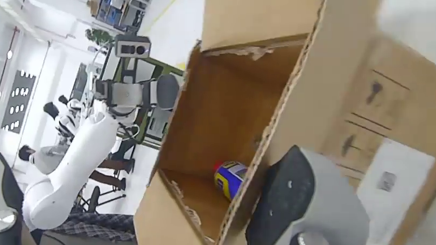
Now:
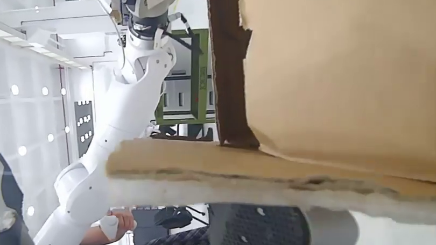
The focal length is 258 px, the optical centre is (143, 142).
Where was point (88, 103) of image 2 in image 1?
[31, 77]
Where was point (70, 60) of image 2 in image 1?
[29, 27]
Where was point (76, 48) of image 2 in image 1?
[41, 19]
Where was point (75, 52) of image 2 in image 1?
[38, 22]
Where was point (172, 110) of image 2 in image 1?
hidden
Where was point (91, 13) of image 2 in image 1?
out of view
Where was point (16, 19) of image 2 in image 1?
out of view
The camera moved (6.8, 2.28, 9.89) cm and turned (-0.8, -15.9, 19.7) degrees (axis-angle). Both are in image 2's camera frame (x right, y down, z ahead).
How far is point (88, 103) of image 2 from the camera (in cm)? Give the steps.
Match in image 1: (31, 77)
Lens distortion: small
With the camera's turn undone = (31, 77) rotated by (0.8, 15.9, -19.7) degrees = (93, 105)
Disparity in x = 93 − 88 = 5 px, too small to triangulate
Estimated depth ≈ 711.5 cm
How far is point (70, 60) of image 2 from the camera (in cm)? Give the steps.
Match in image 1: (29, 27)
Lens distortion: small
With the camera's turn undone = (29, 27) rotated by (0.8, 15.9, -19.7) degrees = (77, 63)
Disparity in x = 77 − 70 = 7 px, too small to triangulate
Estimated depth ≈ 676.0 cm
